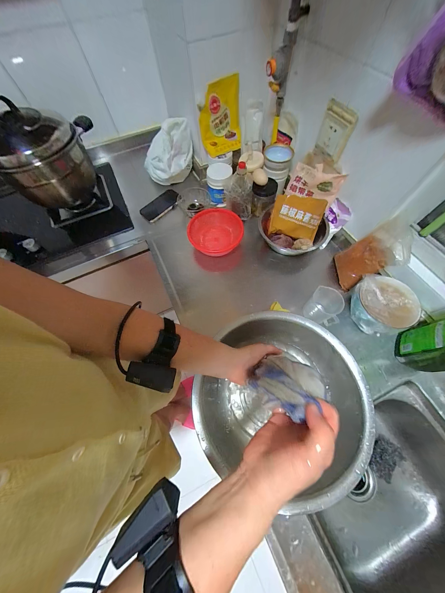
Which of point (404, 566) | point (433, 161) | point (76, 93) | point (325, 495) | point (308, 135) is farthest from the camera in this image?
point (308, 135)

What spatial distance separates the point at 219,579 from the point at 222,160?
2.866ft

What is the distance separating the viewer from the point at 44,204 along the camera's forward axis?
2.066ft

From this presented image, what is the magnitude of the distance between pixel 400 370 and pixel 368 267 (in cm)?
26.8

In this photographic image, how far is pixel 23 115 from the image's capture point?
0.52 m

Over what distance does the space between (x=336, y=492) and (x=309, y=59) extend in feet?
3.01

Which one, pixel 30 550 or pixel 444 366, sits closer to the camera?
pixel 30 550

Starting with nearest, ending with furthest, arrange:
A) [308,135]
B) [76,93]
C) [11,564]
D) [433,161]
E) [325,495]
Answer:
1. [11,564]
2. [325,495]
3. [433,161]
4. [76,93]
5. [308,135]

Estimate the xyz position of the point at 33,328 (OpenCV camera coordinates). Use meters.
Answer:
(-0.181, 0.031, 0.188)

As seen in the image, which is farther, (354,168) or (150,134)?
(150,134)

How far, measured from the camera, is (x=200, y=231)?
26.09 inches

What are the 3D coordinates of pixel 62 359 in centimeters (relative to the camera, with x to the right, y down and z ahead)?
(-17.3, 6.8, 21.3)

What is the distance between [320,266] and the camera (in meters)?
0.62

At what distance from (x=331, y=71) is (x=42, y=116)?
2.643 ft

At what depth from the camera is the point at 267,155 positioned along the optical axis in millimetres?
623

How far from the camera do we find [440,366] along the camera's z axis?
1.378 ft

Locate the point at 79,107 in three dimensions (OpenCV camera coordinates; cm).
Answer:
(-59.2, -78.1, 81.2)

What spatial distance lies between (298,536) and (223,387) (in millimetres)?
296

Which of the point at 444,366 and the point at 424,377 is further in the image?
the point at 424,377

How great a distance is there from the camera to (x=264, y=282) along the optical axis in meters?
0.62

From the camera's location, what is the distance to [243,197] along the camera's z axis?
0.59m

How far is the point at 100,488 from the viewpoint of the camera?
21.7 centimetres

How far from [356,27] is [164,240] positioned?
2.402 ft
